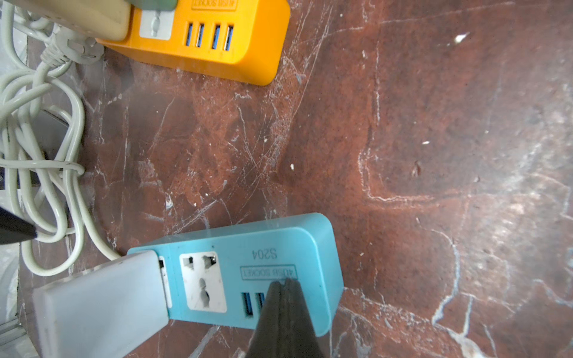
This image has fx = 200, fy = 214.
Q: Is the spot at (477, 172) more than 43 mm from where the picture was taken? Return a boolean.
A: True
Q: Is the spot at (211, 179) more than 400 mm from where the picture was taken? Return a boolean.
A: False
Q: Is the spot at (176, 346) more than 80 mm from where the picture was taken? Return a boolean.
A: True
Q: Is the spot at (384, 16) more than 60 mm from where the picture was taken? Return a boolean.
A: True
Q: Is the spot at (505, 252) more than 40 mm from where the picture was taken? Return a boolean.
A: True
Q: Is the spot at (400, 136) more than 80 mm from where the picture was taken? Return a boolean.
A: True
